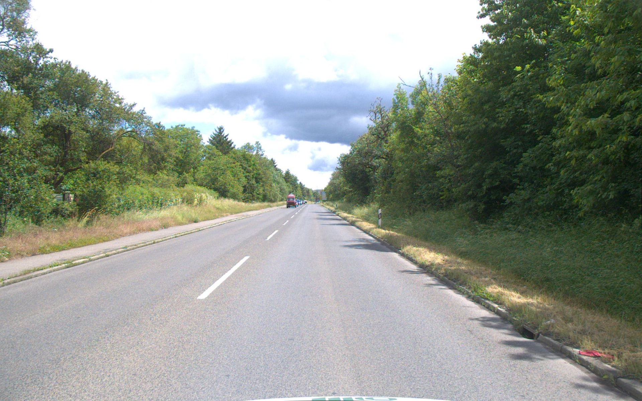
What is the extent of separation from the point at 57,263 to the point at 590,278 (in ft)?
39.5

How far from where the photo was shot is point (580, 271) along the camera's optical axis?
9.12 m

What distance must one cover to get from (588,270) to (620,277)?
1469 millimetres

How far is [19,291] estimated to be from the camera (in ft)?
32.8

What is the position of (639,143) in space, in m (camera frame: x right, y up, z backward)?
(6.32, 1.04, -10.90)

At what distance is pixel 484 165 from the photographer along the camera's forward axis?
19.6 metres

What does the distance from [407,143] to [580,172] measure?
818 inches

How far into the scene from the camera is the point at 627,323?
6909mm

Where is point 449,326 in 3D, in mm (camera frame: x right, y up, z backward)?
(1525, -1521, -6652)

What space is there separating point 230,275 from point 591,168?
29.5 ft

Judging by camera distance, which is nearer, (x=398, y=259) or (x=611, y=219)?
(x=611, y=219)

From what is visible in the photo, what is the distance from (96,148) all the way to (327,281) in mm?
24033

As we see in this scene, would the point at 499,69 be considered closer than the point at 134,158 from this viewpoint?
Yes

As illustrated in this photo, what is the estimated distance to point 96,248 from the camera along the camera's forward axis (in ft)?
58.4

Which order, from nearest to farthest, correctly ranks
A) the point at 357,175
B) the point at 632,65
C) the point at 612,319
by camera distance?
1. the point at 612,319
2. the point at 632,65
3. the point at 357,175

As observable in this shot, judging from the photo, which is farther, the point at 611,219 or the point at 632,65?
the point at 611,219

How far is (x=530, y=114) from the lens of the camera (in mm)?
17823

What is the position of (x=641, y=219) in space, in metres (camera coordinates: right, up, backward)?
(5.79, -0.39, -9.92)

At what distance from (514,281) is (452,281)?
3.80 ft

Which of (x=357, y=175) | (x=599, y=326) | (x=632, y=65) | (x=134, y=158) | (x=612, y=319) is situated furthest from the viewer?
(x=357, y=175)

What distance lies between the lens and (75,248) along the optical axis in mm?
17622

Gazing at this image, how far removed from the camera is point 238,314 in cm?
729

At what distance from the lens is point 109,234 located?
21248 millimetres
